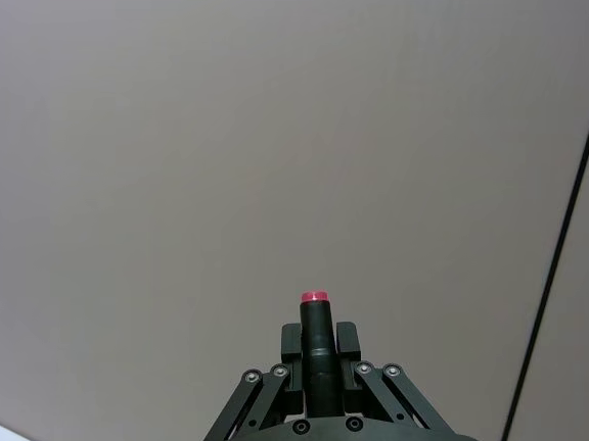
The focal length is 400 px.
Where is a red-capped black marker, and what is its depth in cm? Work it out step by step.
Position in the image: (322, 373)
Edges: (303, 355), (335, 352)
Size in the image = sqrt((335 - 303)^2 + (355 - 352)^2) = 32 px
Real size: about 1.1 cm
Depth = focal length * real size / size in the image = 400 * 1.1 / 32 = 13.8 cm
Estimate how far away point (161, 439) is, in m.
0.375
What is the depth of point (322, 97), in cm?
28.4
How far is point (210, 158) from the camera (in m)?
0.323
